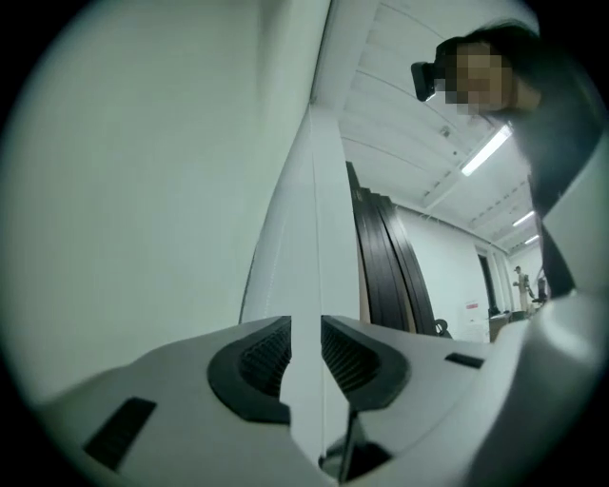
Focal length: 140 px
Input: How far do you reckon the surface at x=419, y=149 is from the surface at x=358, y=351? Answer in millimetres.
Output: 2298 mm.
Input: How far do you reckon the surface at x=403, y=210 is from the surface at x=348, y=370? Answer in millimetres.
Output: 2934 mm.
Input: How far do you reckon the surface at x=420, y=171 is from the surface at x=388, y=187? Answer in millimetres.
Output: 537 mm.
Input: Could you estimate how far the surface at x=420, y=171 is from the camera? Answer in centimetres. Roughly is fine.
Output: 164 cm.
